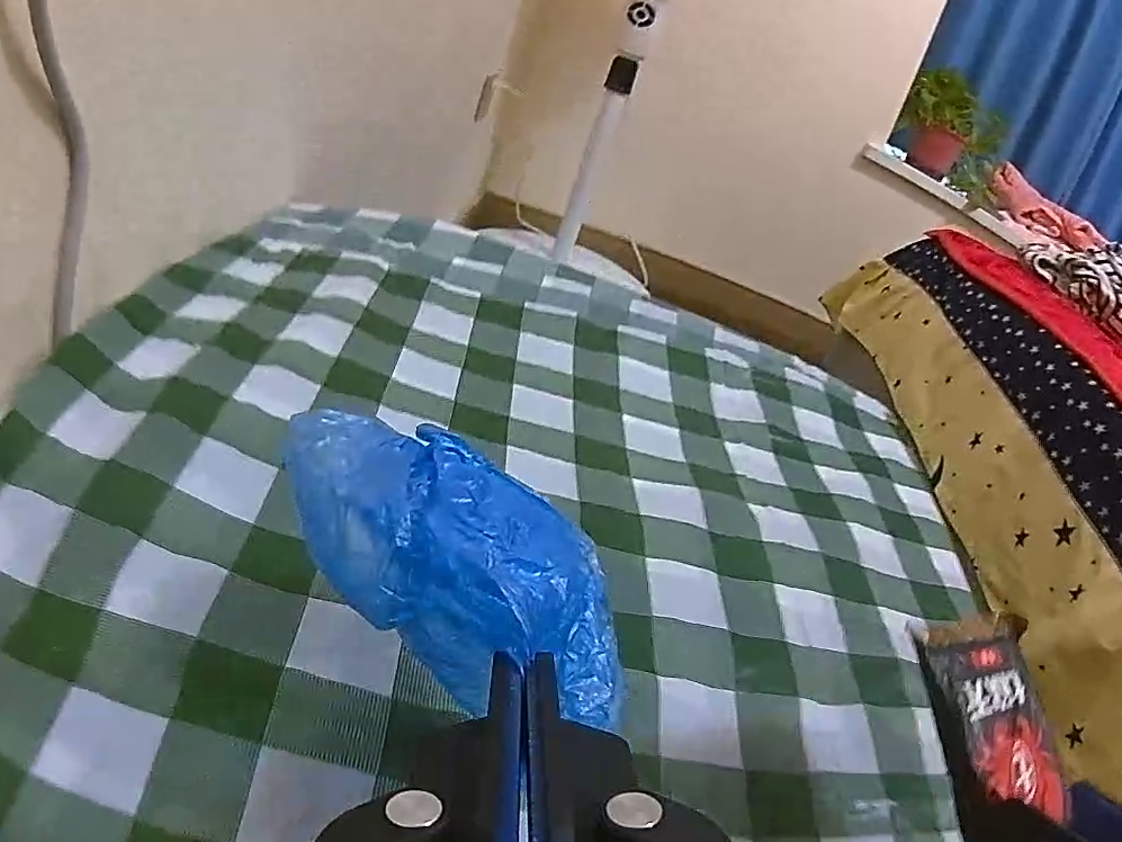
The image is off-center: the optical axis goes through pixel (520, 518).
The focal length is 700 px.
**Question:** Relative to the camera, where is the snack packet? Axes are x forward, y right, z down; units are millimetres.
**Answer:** (149, 127, 55)

